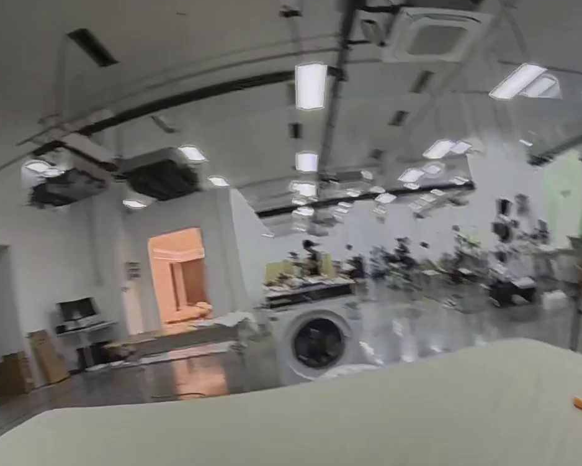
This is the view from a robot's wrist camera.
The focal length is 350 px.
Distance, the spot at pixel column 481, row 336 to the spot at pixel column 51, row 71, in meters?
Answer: 7.78
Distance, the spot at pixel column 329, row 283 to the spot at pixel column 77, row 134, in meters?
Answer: 4.24
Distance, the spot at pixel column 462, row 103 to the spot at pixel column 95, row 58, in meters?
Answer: 7.33
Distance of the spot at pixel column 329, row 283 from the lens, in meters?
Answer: 2.32
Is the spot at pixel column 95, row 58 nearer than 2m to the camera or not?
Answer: No
